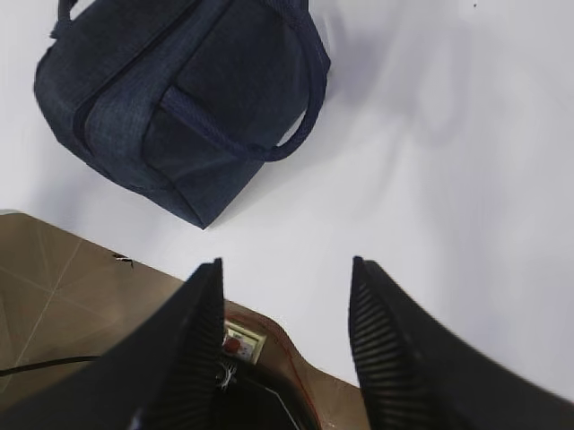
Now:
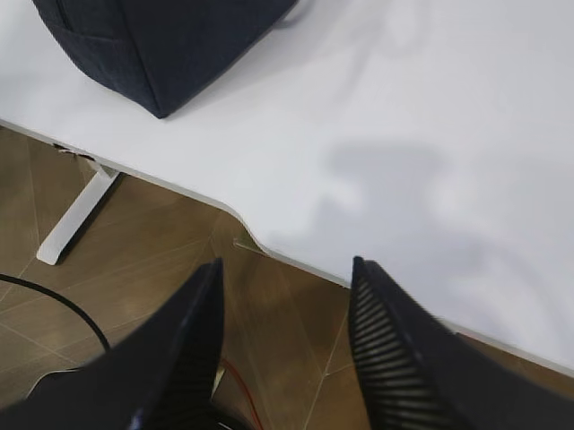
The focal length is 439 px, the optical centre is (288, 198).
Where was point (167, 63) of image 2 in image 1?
[209, 195]
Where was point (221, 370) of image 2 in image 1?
[263, 336]
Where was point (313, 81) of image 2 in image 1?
[346, 177]
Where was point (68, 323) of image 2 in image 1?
[123, 297]
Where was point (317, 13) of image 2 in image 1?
[348, 92]
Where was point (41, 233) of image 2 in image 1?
hidden
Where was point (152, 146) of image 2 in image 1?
[200, 256]
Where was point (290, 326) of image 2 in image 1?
hidden
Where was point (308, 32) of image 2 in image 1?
[339, 117]
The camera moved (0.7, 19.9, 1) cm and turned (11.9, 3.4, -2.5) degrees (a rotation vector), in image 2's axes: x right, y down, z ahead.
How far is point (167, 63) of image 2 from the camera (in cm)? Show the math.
In image 1: (209, 195)
Lens distortion: small
Corrected for the turn = (209, 195) rotated by (-11.9, -3.4, 2.5) degrees = (178, 284)
Shift in y = 284 − 63 = 221 px
Pixels from centre = 284 − 198 = 86 px
Depth = (focal length × move down − pixels from centre × move ahead) / shift = (439 × 19.9 − 86 × 1) / 221 = (8736.1 − 86) / 221 = 8650.1 / 221 = 39.1 cm
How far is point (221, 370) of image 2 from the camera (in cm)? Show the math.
In image 1: (263, 336)
Lens distortion: small
Corrected for the turn = (263, 336) rotated by (-11.9, -3.4, 2.5) degrees = (224, 444)
Shift in y = 444 − 370 = 74 px
Pixels from centre = 444 − 198 = 246 px
Depth = (focal length × move down − pixels from centre × move ahead) / shift = (439 × 19.9 − 246 × 1) / 74 = (8736.1 − 246) / 74 = 8490.1 / 74 = 114.7 cm
